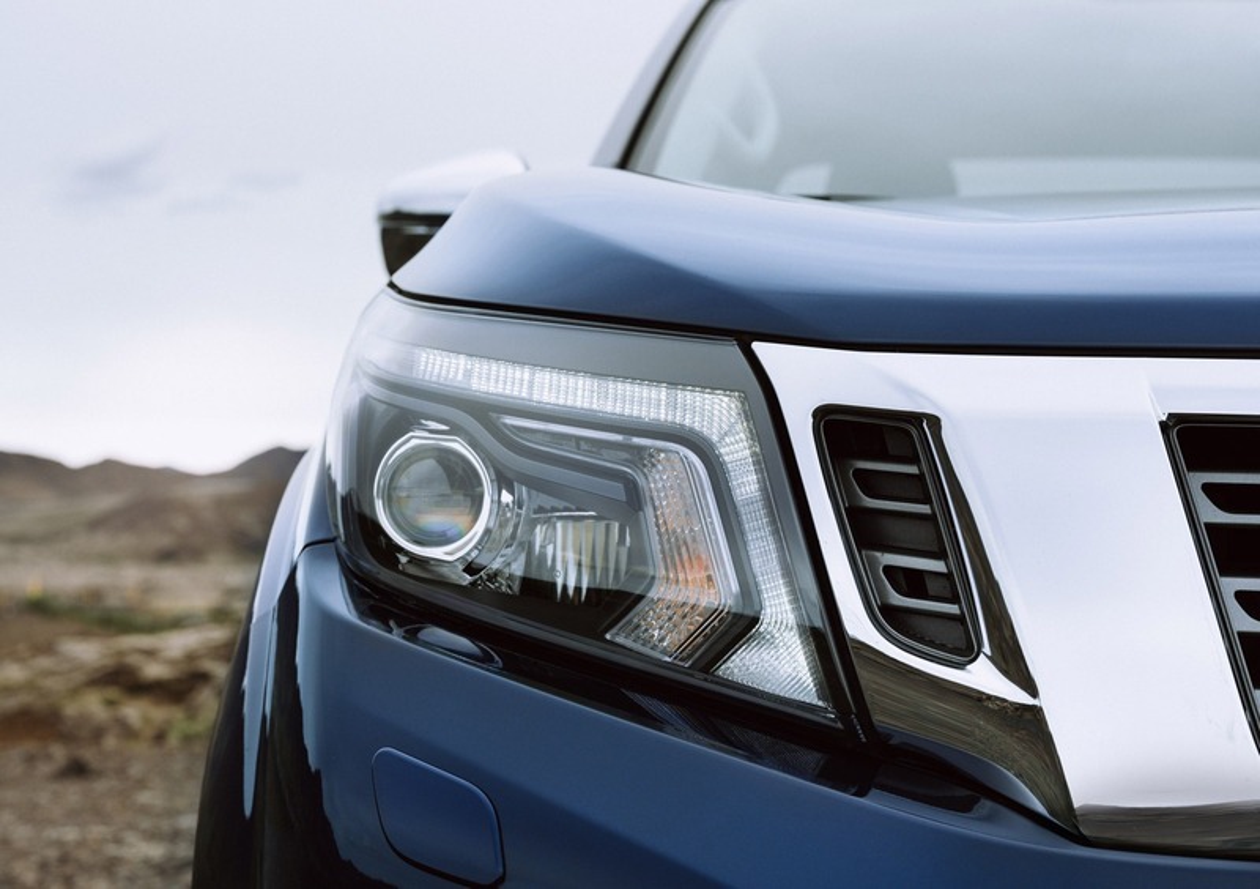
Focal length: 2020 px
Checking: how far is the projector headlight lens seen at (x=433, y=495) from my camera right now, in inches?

52 in.

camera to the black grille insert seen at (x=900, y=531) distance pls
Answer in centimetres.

123 cm.

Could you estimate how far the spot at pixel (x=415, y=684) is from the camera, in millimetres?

1262 mm.

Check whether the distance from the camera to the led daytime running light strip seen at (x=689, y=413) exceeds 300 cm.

Nope.

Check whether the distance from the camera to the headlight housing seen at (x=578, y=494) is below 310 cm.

Yep.

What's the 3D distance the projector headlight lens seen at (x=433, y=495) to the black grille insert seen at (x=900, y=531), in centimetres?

31 cm.

